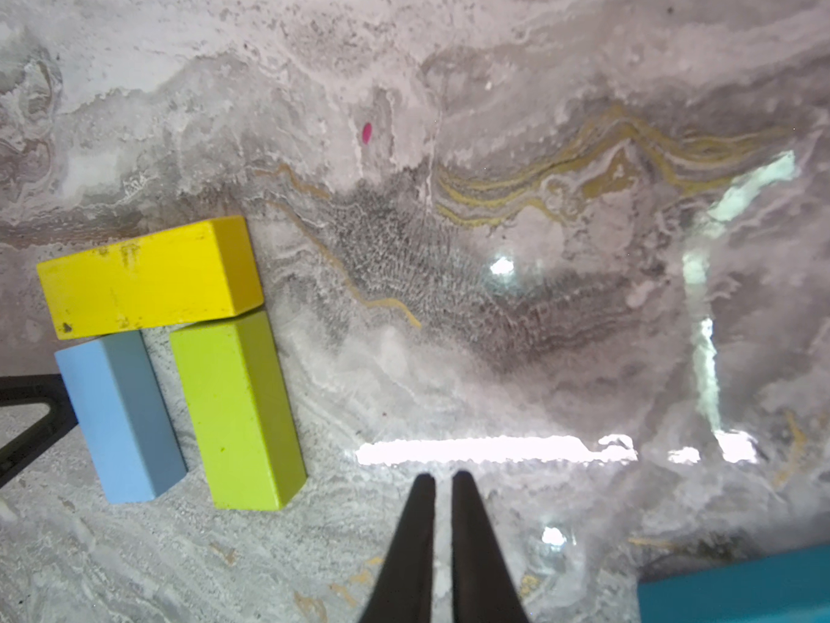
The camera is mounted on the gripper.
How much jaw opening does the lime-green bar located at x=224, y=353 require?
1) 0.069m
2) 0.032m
2
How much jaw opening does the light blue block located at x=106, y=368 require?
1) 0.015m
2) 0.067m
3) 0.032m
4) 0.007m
3
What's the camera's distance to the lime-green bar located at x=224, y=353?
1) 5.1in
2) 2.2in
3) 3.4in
1
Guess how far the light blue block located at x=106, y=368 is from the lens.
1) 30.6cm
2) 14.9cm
2
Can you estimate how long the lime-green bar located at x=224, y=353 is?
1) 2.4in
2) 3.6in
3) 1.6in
1
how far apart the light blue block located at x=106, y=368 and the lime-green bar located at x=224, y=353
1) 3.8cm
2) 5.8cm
2
